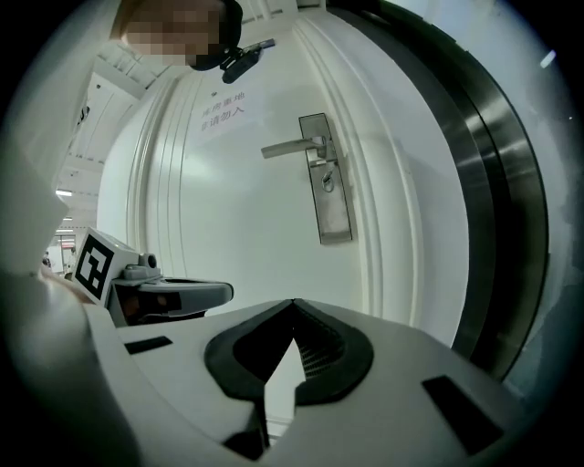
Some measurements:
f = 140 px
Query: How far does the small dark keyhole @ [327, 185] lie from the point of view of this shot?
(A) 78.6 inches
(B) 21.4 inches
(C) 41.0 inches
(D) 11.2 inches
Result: (D)
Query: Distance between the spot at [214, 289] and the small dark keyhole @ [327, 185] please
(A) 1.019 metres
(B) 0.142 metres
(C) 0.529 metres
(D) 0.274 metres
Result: (D)
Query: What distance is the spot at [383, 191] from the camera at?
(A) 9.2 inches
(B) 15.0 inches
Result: (A)
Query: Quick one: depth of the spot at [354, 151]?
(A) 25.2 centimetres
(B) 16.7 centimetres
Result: (A)
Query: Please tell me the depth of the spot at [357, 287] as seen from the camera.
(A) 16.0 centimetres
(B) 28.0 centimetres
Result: (B)
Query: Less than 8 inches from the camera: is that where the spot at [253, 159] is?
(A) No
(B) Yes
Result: (A)
